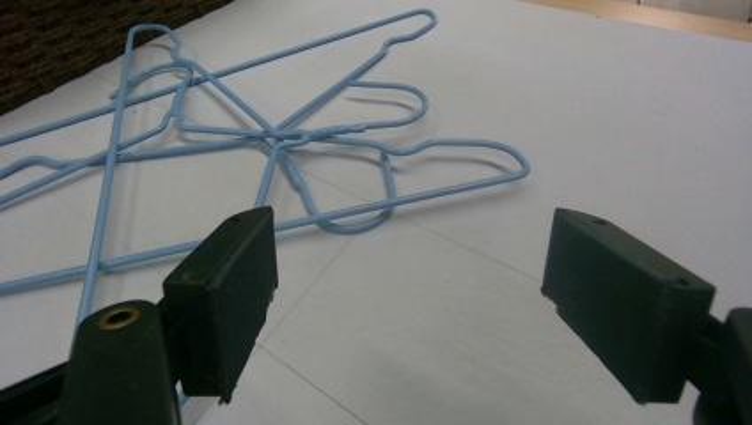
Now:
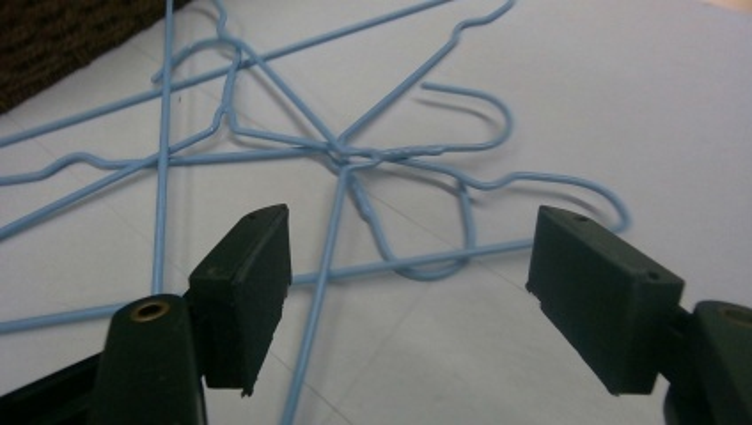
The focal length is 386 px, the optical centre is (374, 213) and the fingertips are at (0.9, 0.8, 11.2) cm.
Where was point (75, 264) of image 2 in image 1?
[17, 246]
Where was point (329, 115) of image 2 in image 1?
[268, 113]
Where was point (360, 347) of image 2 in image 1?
[286, 292]
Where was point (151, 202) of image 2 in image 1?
[97, 191]
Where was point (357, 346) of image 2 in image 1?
[283, 291]
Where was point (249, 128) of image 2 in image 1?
[194, 125]
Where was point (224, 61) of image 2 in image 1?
[177, 80]
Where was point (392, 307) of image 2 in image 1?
[318, 258]
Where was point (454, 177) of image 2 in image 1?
[377, 149]
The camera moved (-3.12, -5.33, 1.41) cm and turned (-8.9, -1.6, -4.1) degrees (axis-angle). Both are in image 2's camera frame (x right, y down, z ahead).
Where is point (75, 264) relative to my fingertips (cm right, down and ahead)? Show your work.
In image 1: (17, 246)
Lens distortion: small
Corrected for the turn = (17, 246) rotated by (8.9, 1.6, 4.1) degrees = (36, 161)
Parallax in y = 161 − 264 = -103 px
Pixels from centre = 161 − 213 = -52 px
Depth = (focal length × move down − pixels from centre × move ahead) ÷ parallax = (386 × (-5.33) − (-52) × 1.41) ÷ (-103) = (-2057.38 − (-73.32)) ÷ (-103) = -1984.06 ÷ (-103) = 19.3 cm
Right of the camera ≈ -15.1 cm
Down from the camera ≈ 2.6 cm
From the fingertips = (right, down, depth) − fingertips = (-15.1, 2.6, 19.3) − (0.9, 0.8, 11.2) = (-16.0, 1.8, 8.1) cm
Between the fingers? no
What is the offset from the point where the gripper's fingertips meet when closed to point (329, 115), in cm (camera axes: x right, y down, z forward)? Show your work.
In image 1: (268, 113)
Lens distortion: small
Corrected for the turn = (268, 113) rotated by (8.9, 1.6, 4.1) degrees = (284, 39)
Parallax in y = 39 − 115 = -76 px
Pixels from centre = 39 − 213 = -174 px
Depth = (focal length × move down − pixels from centre × move ahead) ÷ parallax = (386 × (-5.33) − (-174) × 1.41) ÷ (-76) = (-2057.38 − (-245.34)) ÷ (-76) = -1812.04 ÷ (-76) = 23.8 cm
Right of the camera = (x − centre x) × depth ÷ focal length = (329 − 374) × 23.8 ÷ 386 = -2.8 cm
Down from the camera = (y − centre y) × depth ÷ focal length = (115 − 213) × 23.8 ÷ 386 = -6.0 cm
From the fingertips = (right, down, depth) − fingertips = (-2.8, -6.0, 23.8) − (0.9, 0.8, 11.2) = (-3.7, -6.8, 12.6) cm
Between the fingers? no
